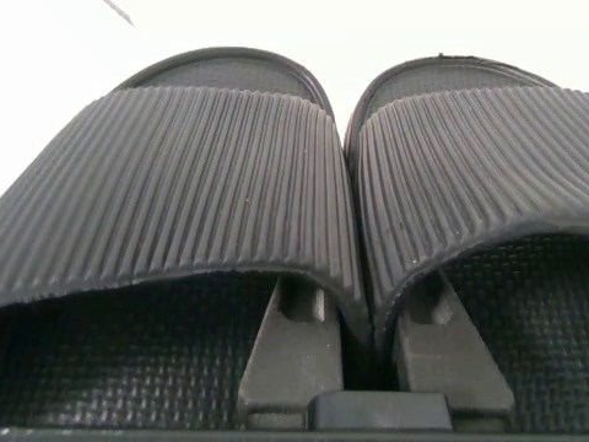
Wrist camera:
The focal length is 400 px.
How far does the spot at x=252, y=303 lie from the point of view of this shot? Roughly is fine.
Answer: ~10cm.
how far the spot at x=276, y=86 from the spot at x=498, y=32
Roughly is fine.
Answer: ~28cm.
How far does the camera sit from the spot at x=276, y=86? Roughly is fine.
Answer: ~13cm.
